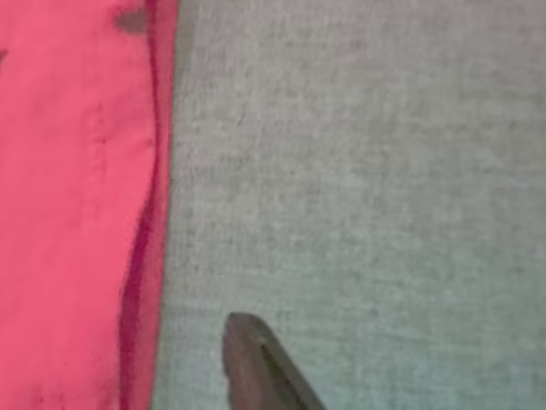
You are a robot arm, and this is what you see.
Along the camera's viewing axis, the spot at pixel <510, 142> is 15.4cm out.
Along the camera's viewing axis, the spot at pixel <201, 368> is 13.3cm out.
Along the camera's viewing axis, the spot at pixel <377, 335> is 13.7cm out.
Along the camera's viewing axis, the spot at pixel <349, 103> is 15.8cm out.
